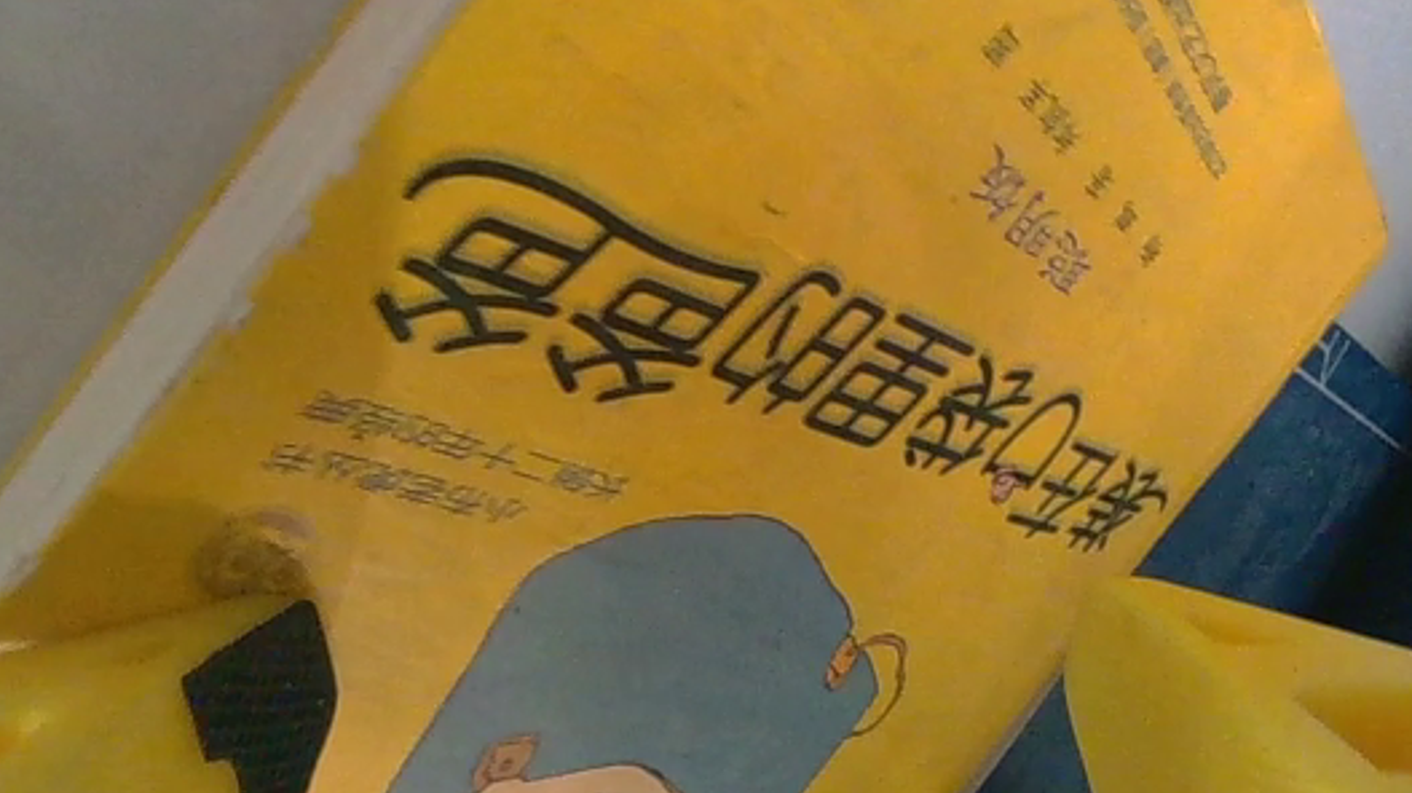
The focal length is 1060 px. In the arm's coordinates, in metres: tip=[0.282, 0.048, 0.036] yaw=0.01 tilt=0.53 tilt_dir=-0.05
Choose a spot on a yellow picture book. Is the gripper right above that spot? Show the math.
Yellow picture book: pixel (821, 137)
Where the gripper would land: (629, 570)
Gap right in the image ≈ 0.019 m
Gap up in the image ≈ 0.041 m
Image right, in the arm's axes = (cos(yaw), sin(yaw)) = (cos(0.01), sin(0.01)) = (1.000, 0.010)
Image up, in the arm's axes = (-sin(yaw), cos(yaw)) = (-0.010, 1.000)
Move = gap right * image right + gap up * image up = 0.019 * (1.000, 0.010) + 0.041 * (-0.010, 1.000) = (0.019, 0.041) m
Target = tip + move = (0.282, 0.048) + (0.019, 0.041) = (0.301, 0.089) m
Distance to move = sqrt(0.019^2 + 0.041^2) = 0.045 m
Lined up (within 0.02 m)? 0.045 >= 0.02, so no
